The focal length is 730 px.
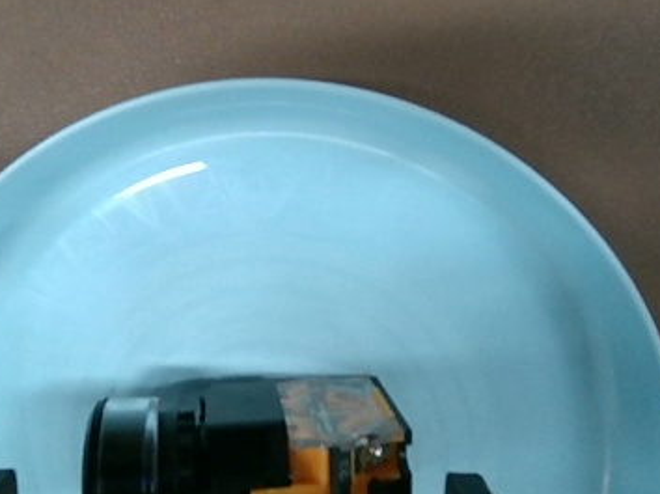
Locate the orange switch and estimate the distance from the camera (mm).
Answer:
[254, 470], 146 mm

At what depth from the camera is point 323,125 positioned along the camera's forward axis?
0.156m

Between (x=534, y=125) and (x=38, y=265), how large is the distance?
0.393 ft

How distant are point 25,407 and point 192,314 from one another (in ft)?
0.159

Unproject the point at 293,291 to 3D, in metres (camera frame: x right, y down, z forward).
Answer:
(-0.009, 0.010, 0.169)

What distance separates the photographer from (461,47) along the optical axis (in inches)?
6.54

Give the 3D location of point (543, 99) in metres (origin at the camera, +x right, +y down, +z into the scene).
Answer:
(0.048, -0.034, 0.168)

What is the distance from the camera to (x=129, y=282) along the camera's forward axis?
0.168m

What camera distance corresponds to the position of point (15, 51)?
0.165 meters

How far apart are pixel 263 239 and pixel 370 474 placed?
5.6cm

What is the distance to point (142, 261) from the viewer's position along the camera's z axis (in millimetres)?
167

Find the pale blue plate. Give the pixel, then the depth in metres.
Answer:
(289, 213), 0.165 metres

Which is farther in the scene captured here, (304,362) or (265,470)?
(304,362)

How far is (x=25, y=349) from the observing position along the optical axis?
16.9 cm

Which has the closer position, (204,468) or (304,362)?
(204,468)

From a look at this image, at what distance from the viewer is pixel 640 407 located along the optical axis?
16.7 centimetres

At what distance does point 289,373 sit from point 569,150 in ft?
0.274

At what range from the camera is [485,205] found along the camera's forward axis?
161 millimetres
